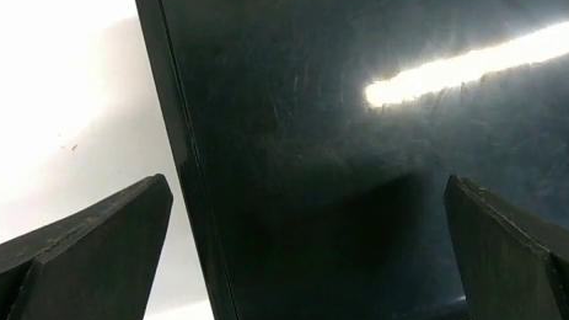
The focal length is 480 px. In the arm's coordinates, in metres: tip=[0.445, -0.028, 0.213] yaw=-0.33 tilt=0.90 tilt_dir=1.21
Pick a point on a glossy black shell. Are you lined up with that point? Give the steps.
Glossy black shell: at (422, 102)
Going straight down, the gripper lands at: (306, 182)
Error right in the image ~ 0.041 m
Error up in the image ~ 0.028 m
Image right, in the arm's axes = (cos(yaw), sin(yaw)) = (cos(-0.33), sin(-0.33)) = (0.946, -0.324)
Image up, in the arm's axes = (-sin(yaw), cos(yaw)) = (0.324, 0.946)
Move = error right * image right + error up * image up = 0.041 * (0.946, -0.324) + 0.028 * (0.324, 0.946) = (0.048, 0.013) m
Goal = tip + move = (0.445, -0.028) + (0.048, 0.013) = (0.493, -0.015) m
Length of the move = sqrt(0.048**2 + 0.013**2) = 0.050 m
Lined up (within 0.02 m)? 0.050 >= 0.02, so no
